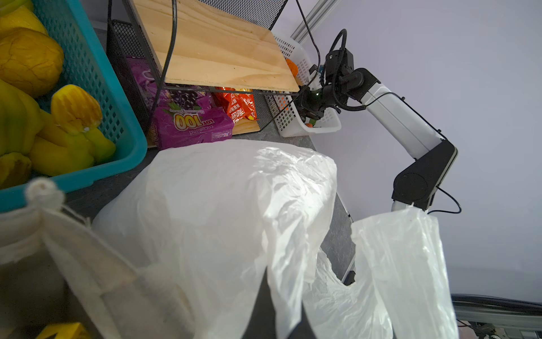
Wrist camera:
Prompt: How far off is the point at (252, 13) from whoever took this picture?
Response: Approx. 15.2 inches

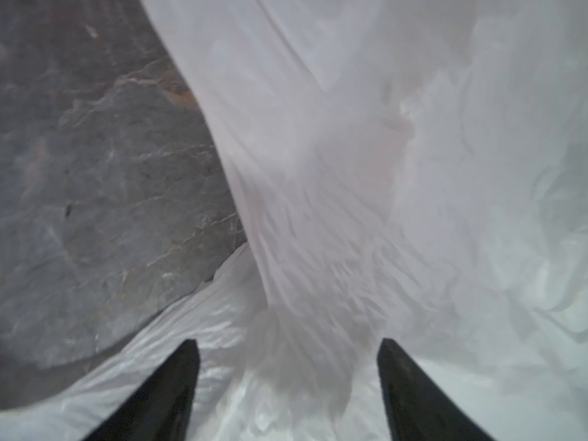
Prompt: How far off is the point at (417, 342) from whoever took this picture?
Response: Approx. 5.1 inches

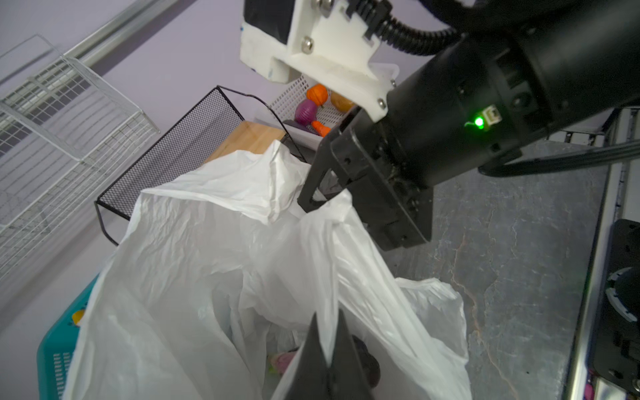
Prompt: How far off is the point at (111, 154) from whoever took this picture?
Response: Approx. 13.9 inches

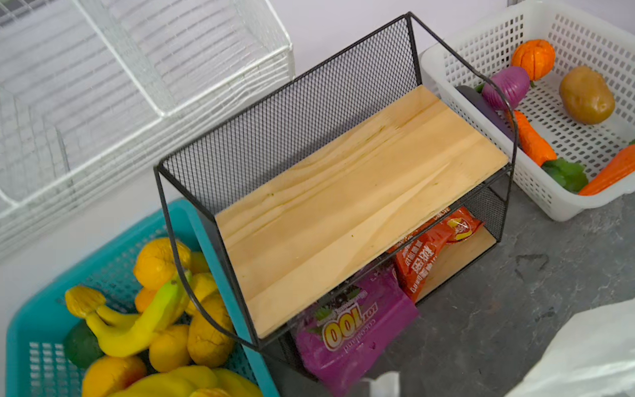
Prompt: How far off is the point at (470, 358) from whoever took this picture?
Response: Approx. 14.7 inches

